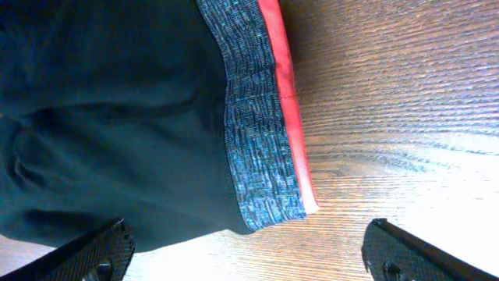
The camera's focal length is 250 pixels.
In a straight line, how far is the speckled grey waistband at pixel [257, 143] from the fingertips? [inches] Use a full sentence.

Right now, the speckled grey waistband at pixel [257, 143] is 2.1 in from the gripper tips.

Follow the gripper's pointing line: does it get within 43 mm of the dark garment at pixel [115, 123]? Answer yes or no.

No

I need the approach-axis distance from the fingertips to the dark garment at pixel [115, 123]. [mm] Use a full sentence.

Along the gripper's pointing direction, the dark garment at pixel [115, 123] lies ahead of the fingertips by 96 mm.

